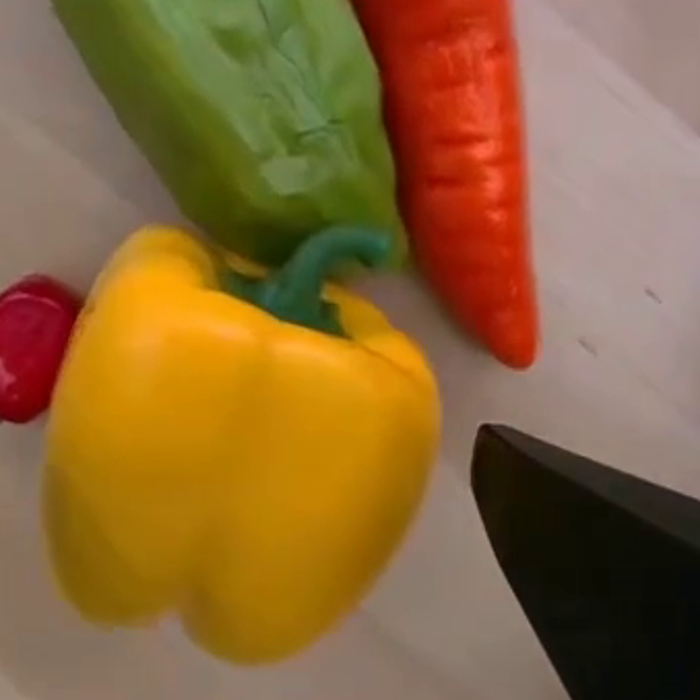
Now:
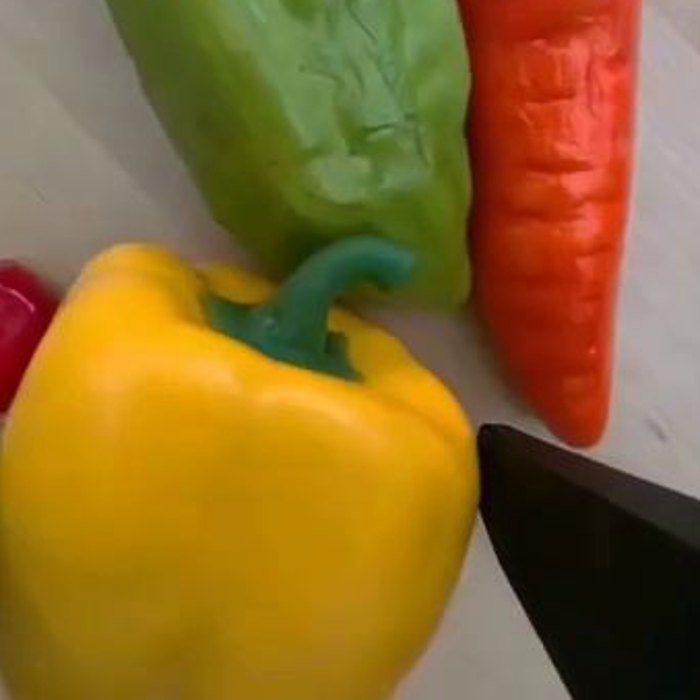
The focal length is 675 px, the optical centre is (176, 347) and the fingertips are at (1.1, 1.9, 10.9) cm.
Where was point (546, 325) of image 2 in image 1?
[473, 269]
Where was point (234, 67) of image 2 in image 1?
[188, 97]
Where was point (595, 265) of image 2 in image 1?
[506, 216]
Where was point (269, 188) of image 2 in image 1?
[230, 188]
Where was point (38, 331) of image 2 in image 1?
[68, 327]
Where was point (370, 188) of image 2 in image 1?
[309, 181]
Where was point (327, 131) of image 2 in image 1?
[268, 138]
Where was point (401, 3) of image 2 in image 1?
[314, 33]
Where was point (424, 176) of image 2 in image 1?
[351, 166]
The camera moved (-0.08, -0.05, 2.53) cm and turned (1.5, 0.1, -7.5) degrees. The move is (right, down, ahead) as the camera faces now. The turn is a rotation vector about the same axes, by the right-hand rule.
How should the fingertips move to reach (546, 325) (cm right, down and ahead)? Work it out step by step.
Same point in image 1: (473, 269)
Lens distortion: small
With the camera's turn undone = (473, 269) rotated by (-1.5, -0.1, 7.5) degrees = (477, 326)
Disparity in x = 477 - 546 = -69 px
Pixels from centre = 477 - 176 = 301 px
Depth = (focal length * move right - pixels from centre * move ahead) / disparity = (675 * (-0.08) - 301 * 2.53) / (-69) = (-54 - 761.53) / (-69) = -815.53 / (-69) = 11.8 cm
Right of the camera = (x - centre x) * depth / focal length = (546 - 176) * 11.8 / 675 = 6.5 cm
Down from the camera = (y - centre y) * depth / focal length = (325 - 347) * 11.8 / 675 = -0.4 cm
Offset = (right, down, depth) - fingertips = (6.5, -0.4, 11.8) - (1.1, 1.9, 10.9) = (5.4, -2.3, 0.9) cm
Between the fingers? no
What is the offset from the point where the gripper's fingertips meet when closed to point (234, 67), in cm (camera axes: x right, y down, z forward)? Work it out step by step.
Same point in image 1: (188, 97)
Lens distortion: small
With the camera's turn undone = (188, 97) rotated by (-1.5, -0.1, 7.5) degrees = (218, 120)
Disparity in y = 120 - 67 = 53 px
Pixels from centre = 120 - 347 = -227 px
Depth = (focal length * move down - pixels from centre * move ahead) / disparity = (675 * (-0.05) - (-227) * 2.53) / 53 = (-33.75 - (-574.31)) / 53 = 540.56 / 53 = 10.2 cm
Right of the camera = (x - centre x) * depth / focal length = (234 - 176) * 10.2 / 675 = 0.9 cm
Down from the camera = (y - centre y) * depth / focal length = (67 - 347) * 10.2 / 675 = -4.2 cm
Offset = (right, down, depth) - fingertips = (0.9, -4.2, 10.2) - (1.1, 1.9, 10.9) = (-0.2, -6.1, -0.7) cm
Between the fingers? no
